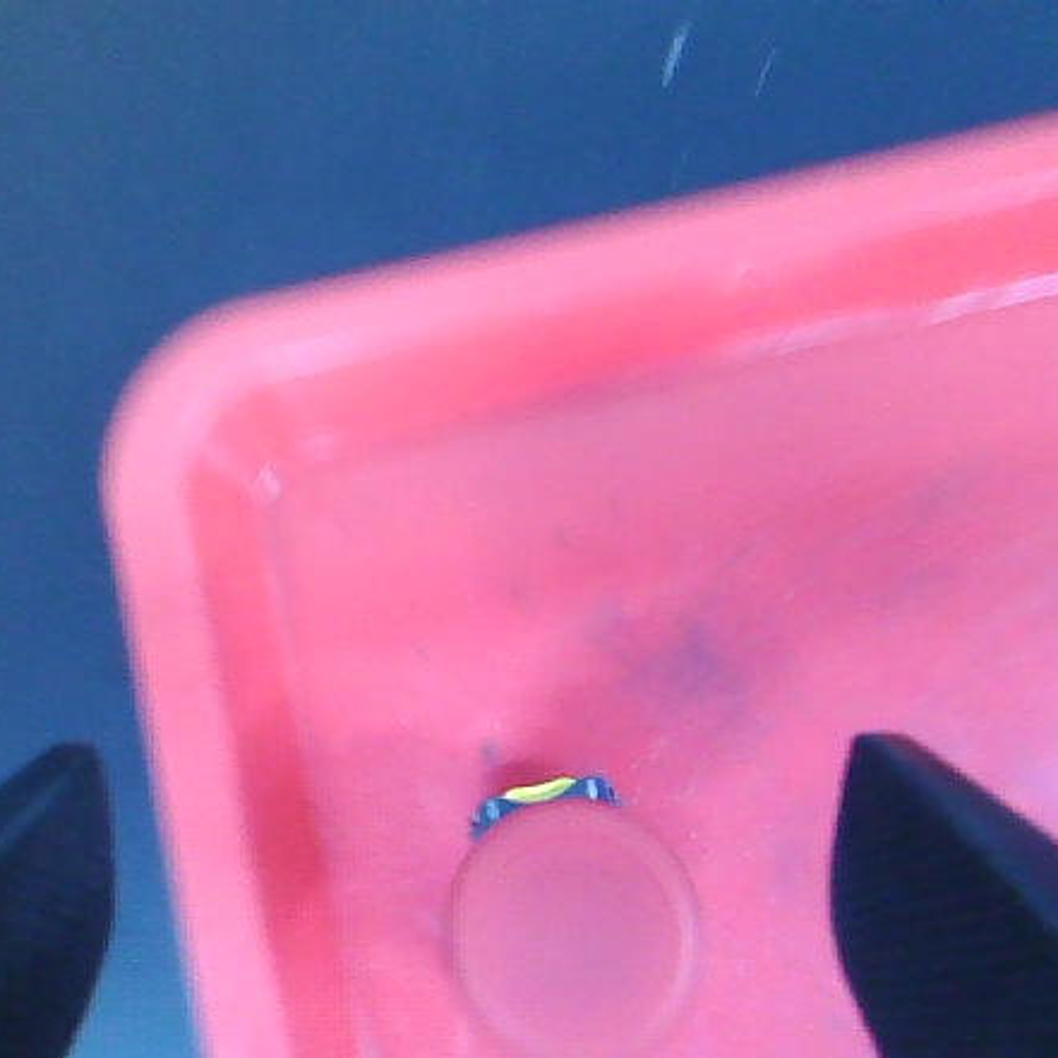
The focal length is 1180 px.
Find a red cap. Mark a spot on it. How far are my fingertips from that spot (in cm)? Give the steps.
Where the fingertips would meet: pixel (485, 819), depth: about 12.0 cm
Red cap: pixel (576, 939), depth: about 18.1 cm
Ahead = object depth - fingertip depth = 18.1 - 12.0 = 6.1 cm
Right of the fingertips: about 1.4 cm
Down from the fingertips: about 3.3 cm
Total distance = sqrt(ahead^2 + right^2 + down^2) = sqrt(6.1^2 + 1.4^2 + 3.3^2) = 7.1 cm
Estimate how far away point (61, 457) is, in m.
0.280
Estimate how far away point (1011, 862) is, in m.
0.092
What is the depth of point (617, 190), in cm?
29.1
